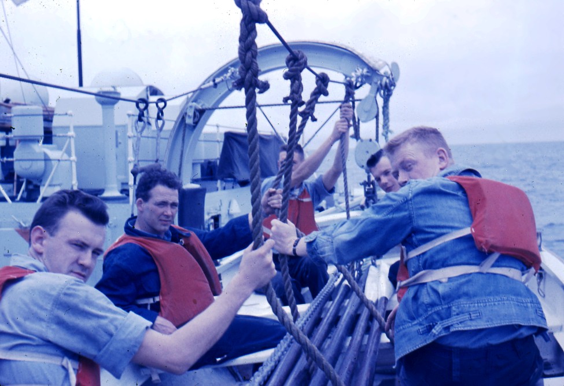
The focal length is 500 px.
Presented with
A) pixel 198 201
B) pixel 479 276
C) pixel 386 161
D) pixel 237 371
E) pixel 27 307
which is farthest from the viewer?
pixel 198 201

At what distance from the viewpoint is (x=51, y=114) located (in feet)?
37.8

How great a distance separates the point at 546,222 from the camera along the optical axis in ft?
56.6

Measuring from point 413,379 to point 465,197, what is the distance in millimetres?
676

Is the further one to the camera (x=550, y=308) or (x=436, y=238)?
(x=550, y=308)

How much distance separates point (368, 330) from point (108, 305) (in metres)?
2.09

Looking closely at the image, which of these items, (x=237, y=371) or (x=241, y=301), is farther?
(x=237, y=371)

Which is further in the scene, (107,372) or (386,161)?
(386,161)

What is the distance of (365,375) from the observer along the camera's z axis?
7.78 ft

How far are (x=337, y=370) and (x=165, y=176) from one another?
1.47 meters

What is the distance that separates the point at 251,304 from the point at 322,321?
38.6 inches

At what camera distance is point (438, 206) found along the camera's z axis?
166cm

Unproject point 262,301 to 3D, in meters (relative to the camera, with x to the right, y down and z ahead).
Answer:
(-0.16, 0.88, 4.02)

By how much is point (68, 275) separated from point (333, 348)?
1.63m

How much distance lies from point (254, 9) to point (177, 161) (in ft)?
17.1

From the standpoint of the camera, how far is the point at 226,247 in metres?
3.47

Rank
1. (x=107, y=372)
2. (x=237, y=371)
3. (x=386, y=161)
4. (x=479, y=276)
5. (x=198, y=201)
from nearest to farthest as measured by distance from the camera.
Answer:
(x=479, y=276)
(x=107, y=372)
(x=237, y=371)
(x=386, y=161)
(x=198, y=201)

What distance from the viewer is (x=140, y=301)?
2600 millimetres

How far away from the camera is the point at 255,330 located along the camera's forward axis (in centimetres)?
292

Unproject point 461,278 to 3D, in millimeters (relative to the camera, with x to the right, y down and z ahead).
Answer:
(583, 276, 1621)

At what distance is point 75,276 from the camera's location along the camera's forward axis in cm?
152

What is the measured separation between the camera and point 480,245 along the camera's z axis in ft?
5.16

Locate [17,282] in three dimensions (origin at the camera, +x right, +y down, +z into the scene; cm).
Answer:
(-72, 24, 136)
